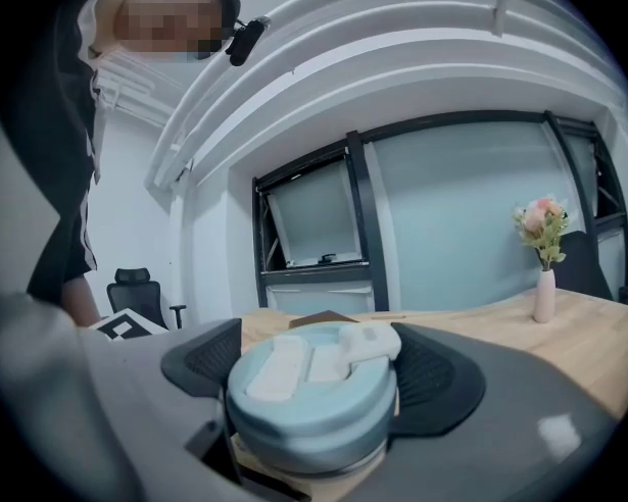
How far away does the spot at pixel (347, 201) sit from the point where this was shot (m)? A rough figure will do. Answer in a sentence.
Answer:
The range from the camera to the spot at pixel (347, 201) is 1.11 metres.
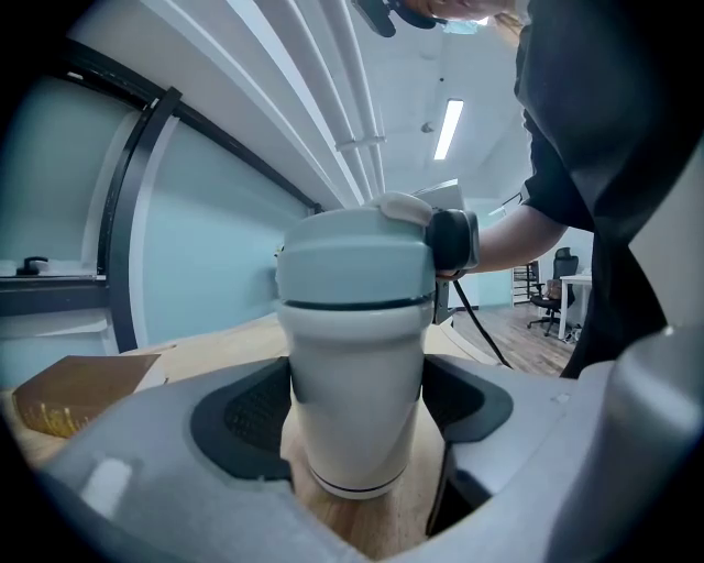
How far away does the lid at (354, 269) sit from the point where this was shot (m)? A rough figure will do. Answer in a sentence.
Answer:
The range from the camera to the lid at (354, 269) is 0.05 metres.
